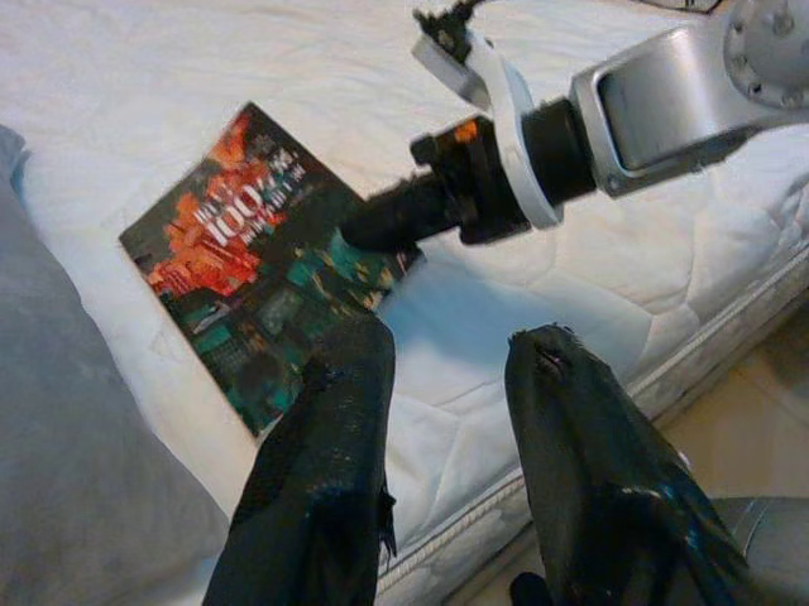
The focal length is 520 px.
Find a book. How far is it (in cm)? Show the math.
Location: (243, 253)
Edges: (188, 339), (337, 178)
Span in the image = √((337 − 188)² + (339 − 178)²) = 219 px
Real span ≈ 14.1 cm
Depth = focal length × real span ÷ span in the image = 520 × 14.1 ÷ 219 = 33.5 cm
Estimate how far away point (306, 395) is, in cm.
7.4
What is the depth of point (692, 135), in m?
0.202
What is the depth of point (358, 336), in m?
0.088
